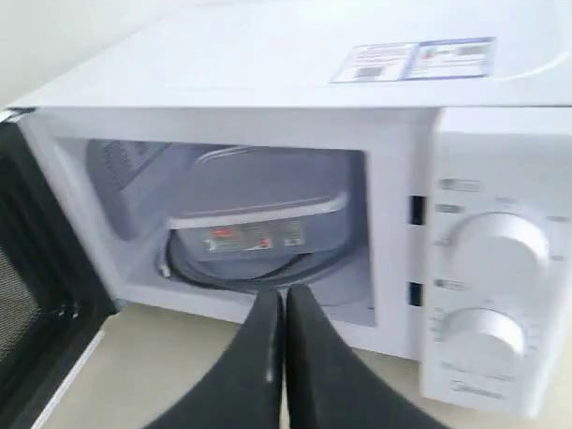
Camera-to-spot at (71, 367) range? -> 45.1 cm
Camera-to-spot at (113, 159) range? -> 49.9 cm
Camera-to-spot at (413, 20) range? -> 38.1 cm
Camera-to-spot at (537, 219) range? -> 23.5 cm
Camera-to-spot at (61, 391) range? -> 44.6 cm
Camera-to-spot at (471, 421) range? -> 36.9 cm
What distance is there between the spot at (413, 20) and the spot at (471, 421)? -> 32.4 cm
